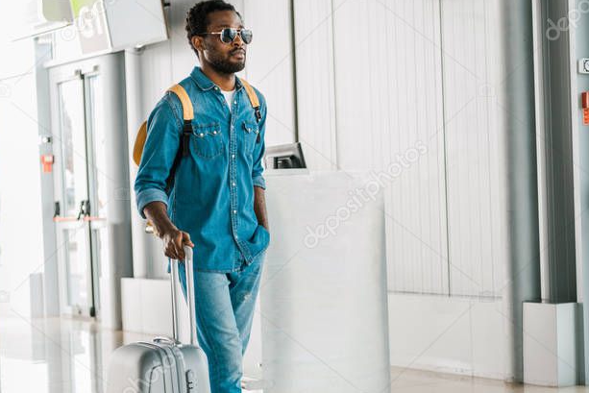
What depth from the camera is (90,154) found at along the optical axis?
36.2 feet

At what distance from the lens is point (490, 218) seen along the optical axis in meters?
6.31

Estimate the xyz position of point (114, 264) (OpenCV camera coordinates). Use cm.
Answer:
(-162, 62, 996)

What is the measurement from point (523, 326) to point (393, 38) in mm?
2075

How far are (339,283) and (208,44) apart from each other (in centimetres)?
203

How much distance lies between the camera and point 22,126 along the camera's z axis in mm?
12108

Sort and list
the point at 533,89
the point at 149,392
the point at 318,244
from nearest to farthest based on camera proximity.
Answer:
1. the point at 149,392
2. the point at 318,244
3. the point at 533,89

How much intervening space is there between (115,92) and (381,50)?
3649mm

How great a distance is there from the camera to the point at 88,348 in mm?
8344

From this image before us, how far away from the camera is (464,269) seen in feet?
21.3

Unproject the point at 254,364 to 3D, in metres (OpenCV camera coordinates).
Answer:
(-0.20, 0.82, 5.39)

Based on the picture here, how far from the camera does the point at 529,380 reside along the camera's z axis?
590cm

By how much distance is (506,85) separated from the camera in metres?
6.00

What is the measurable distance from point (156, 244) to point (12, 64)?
3799 millimetres

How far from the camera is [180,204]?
3319 mm

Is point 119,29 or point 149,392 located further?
point 119,29

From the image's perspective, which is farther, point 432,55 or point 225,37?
point 432,55

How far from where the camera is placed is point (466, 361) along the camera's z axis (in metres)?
6.33

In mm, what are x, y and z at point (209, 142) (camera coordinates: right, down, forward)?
(-253, -161, 3318)

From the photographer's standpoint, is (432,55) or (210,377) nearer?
(210,377)

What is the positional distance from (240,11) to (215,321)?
5.68 m

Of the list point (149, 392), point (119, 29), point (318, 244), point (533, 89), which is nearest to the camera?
point (149, 392)

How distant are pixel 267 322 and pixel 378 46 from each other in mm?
2665
